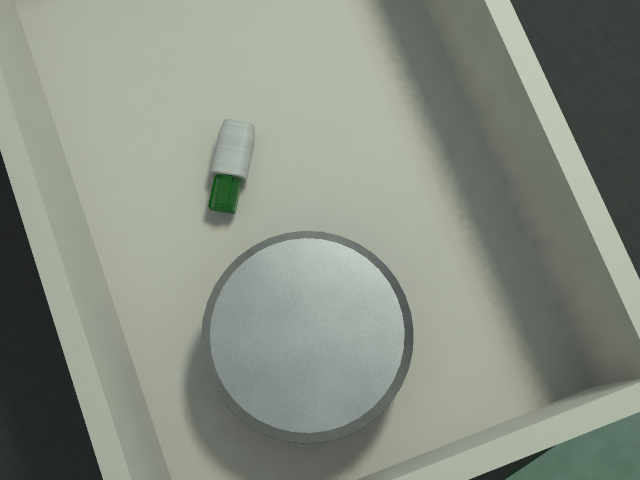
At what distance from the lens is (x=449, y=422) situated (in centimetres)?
37.0

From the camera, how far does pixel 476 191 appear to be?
0.392m

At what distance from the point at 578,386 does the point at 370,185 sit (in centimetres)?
12.6

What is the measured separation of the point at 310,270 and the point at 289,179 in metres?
0.061

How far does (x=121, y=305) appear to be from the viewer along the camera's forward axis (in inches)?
15.00

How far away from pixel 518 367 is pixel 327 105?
0.145 metres

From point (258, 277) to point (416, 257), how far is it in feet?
0.254

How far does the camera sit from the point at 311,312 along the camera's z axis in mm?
345

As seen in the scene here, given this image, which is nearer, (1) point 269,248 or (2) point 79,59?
(1) point 269,248

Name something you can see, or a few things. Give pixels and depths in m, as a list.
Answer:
- plug (231, 164): 0.381 m

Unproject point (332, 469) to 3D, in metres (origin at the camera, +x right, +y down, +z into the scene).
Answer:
(0.005, 0.097, 0.366)

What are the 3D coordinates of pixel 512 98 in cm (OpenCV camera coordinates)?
(7.6, -5.6, 34.3)

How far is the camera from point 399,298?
0.347m

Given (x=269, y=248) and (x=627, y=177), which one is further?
(x=627, y=177)

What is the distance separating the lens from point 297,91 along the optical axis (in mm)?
402

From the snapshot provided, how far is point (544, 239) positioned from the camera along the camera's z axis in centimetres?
36.6

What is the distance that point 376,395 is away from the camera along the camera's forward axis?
0.338 meters

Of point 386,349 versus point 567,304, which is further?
point 567,304
